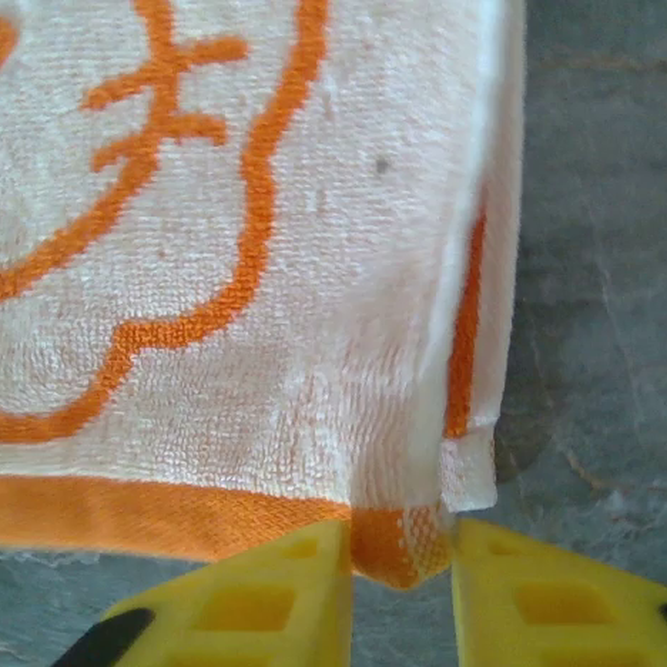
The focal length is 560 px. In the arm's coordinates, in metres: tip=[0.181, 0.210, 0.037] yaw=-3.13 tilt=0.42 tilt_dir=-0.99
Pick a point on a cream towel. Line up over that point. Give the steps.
Cream towel: pixel (230, 214)
Spot straight below the gripper: (404, 546)
Offset right in the image ≈ -0.037 m
Offset up in the image ≈ 0.056 m
Image right, in the arm's axes = (cos(yaw), sin(yaw)) = (cos(-3.13), sin(-3.13)) = (-1.000, -0.012)
Image up, in the arm's axes = (-sin(yaw), cos(yaw)) = (0.012, -1.000)
Move = offset right × image right + offset up × image up = -0.037 × (-1.000, -0.012) + 0.056 × (0.012, -1.000) = (0.038, -0.056) m
Target = tip + move = (0.181, 0.210) + (0.038, -0.056) = (0.219, 0.154) m
Distance to move = √(0.038² + (-0.056)²) = 0.068 m
Lined up before moving (within 0.02 m)? 0.068 ≥ 0.02, so no
